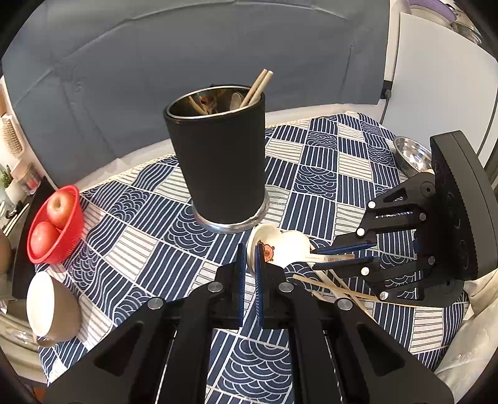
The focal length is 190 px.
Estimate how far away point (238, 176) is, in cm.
19.8
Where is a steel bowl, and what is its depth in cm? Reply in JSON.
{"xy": [407, 160], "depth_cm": 28.5}
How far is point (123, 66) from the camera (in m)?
0.251
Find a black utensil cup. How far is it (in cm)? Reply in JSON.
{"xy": [218, 148], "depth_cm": 16.4}
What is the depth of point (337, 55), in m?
0.389
